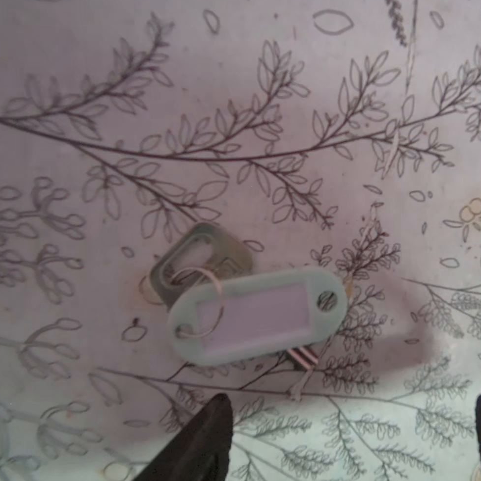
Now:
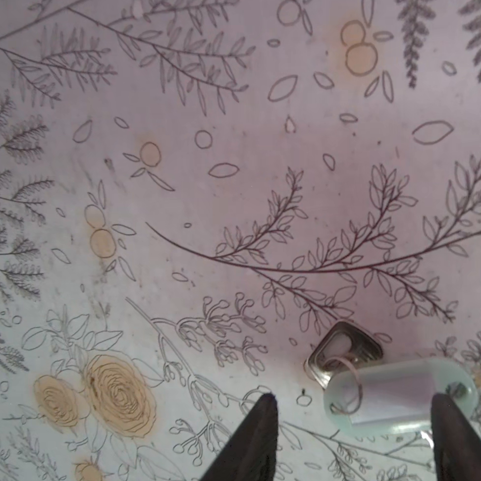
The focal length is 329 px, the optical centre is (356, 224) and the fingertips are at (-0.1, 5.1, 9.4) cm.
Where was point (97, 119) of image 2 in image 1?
out of view
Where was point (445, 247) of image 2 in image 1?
[332, 147]
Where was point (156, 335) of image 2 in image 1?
out of view
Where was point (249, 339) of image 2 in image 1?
[51, 249]
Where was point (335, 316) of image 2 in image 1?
[195, 218]
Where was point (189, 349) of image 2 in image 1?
out of view
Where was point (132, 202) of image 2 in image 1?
out of view
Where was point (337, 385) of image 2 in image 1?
[190, 302]
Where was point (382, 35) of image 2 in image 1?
out of view
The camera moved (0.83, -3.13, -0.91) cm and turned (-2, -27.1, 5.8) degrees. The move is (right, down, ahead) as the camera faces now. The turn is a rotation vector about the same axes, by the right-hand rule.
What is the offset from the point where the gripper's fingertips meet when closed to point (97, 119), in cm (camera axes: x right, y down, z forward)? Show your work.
Same point in image 1: out of view, so can't triangulate
Estimated depth ≈ 11.7 cm
Right of the camera ≈ -9.2 cm
Down from the camera ≈ -3.5 cm
From the fingertips = (right, down, depth) - fingertips = (-9.2, -3.5, 11.7) - (-0.1, 5.1, 9.4) = (-9.1, -8.6, 2.3) cm
Between the fingers? no
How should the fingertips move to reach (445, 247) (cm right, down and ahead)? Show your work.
Same point in image 1: (332, 147)
Lens distortion: small
Without the rotation = (332, 147) rotated by (2, 27.1, -5.8) degrees = (486, 123)
Parallax in y = 123 - 247 = -124 px
Pixels from centre = 123 - 224 = -101 px
Depth = (focal length × move down - pixels from centre × move ahead) / parallax = (329 × (-3.13) - (-101) × (-0.91)) / (-124) = (-1029.77 - 91.91) / (-124) = -1121.68 / (-124) = 9.0 cm
Right of the camera = (x - centre x) × depth / focal length = (445 - 356) × 9.0 / 329 = 2.4 cm
Down from the camera = (y - centre y) × depth / focal length = (247 - 224) × 9.0 / 329 = 0.6 cm
From the fingertips = (right, down, depth) - fingertips = (2.4, 0.6, 9.0) - (-0.1, 5.1, 9.4) = (2.5, -4.5, -0.4) cm
Between the fingers? no
